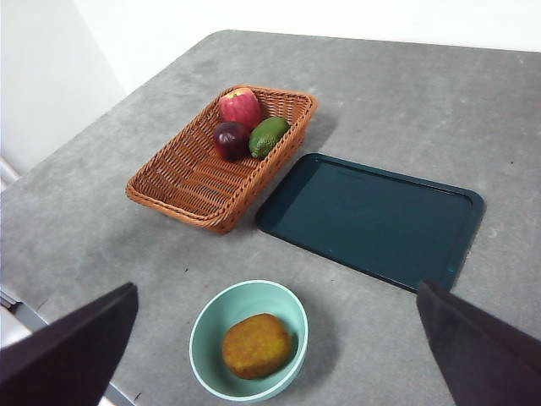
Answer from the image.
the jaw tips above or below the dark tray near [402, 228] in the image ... Below.
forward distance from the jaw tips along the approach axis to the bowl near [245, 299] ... 257 mm.
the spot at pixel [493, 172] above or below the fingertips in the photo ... Above.
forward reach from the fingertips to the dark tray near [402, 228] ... 330 mm.
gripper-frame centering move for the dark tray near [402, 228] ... 157 mm right, then 133 mm down.
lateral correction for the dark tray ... Right.
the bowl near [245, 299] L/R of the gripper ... Left.
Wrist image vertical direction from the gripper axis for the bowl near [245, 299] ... Down.
